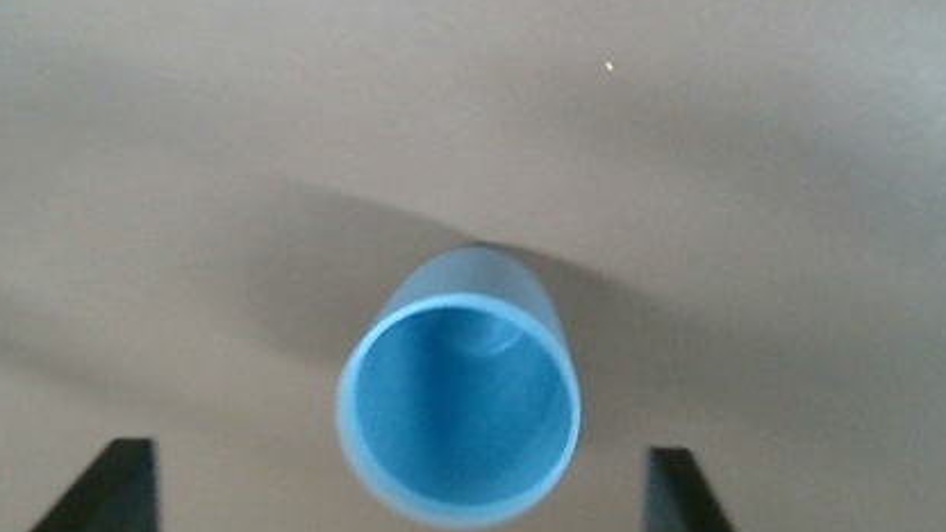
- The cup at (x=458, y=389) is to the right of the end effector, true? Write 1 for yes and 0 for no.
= 1
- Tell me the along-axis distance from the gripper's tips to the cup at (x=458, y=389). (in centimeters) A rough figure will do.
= 21
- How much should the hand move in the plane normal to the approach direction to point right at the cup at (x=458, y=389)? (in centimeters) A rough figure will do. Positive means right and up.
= (1, -5)
